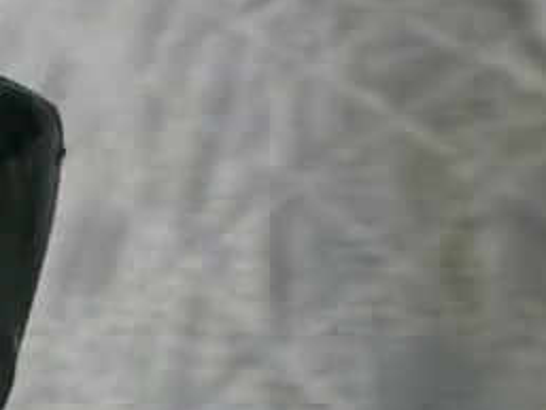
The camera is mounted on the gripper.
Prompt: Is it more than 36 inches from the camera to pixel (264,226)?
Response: no

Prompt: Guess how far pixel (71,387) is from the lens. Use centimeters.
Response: 54.4 centimeters

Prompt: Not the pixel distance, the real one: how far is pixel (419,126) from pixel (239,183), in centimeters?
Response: 14.1 centimeters

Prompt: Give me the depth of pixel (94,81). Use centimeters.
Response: 73.8 centimeters

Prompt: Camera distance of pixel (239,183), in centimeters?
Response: 63.1 centimeters

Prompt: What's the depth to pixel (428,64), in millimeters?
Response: 682 millimeters

